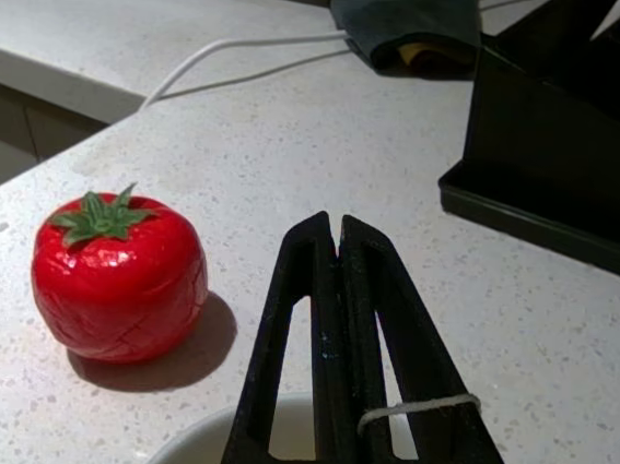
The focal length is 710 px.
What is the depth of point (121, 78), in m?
0.570
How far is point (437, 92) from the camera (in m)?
0.529
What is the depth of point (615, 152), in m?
0.346
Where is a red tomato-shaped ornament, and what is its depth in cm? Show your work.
Position in the image: (120, 259)
Endpoints: (33, 290), (204, 262)
Size in the image = sqrt((204 - 33)^2 + (290 - 262)^2) = 173 px
Real size ≈ 7.3 cm
Distance = focal length * real size / size in the image = 710 * 7.3 / 173 = 30.0 cm
